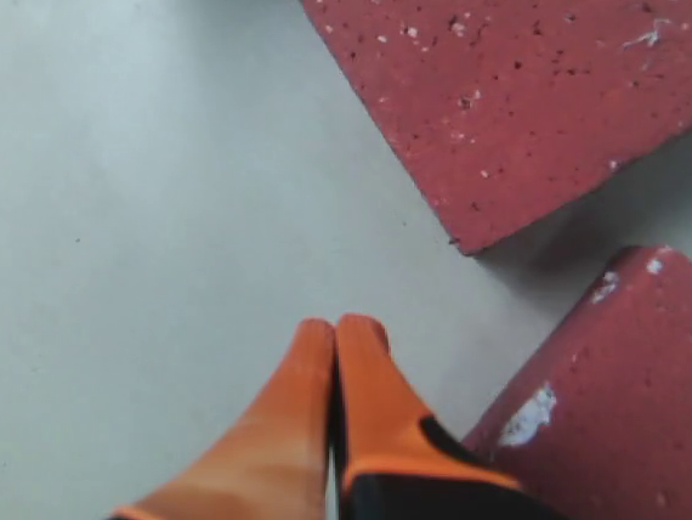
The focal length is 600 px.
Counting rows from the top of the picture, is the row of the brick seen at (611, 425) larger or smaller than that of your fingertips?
Larger

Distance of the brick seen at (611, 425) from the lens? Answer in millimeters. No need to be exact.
137 mm

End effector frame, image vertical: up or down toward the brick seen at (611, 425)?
Down

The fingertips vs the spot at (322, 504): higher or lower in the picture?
Higher

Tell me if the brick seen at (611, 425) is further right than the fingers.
Yes

